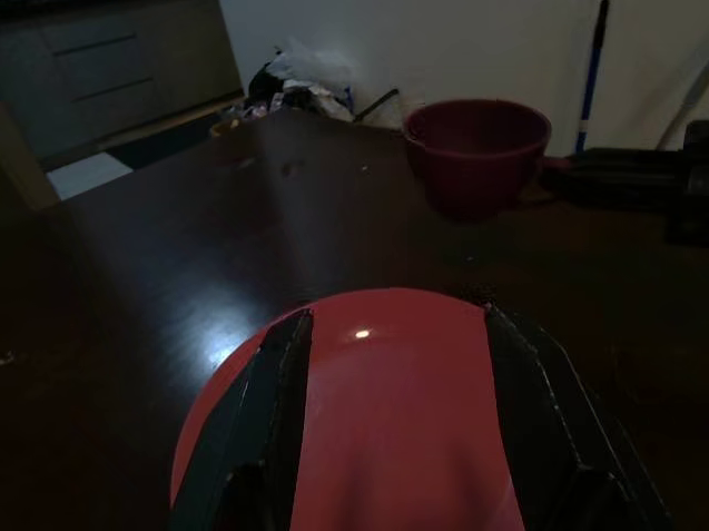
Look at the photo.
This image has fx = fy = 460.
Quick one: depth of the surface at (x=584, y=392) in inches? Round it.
approximately 3 in
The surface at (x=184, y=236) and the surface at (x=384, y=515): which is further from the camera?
the surface at (x=184, y=236)
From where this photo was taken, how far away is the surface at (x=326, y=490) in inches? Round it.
approximately 9 in
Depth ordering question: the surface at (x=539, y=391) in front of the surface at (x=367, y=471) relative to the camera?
yes
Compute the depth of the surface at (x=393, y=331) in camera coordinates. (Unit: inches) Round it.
approximately 12 in
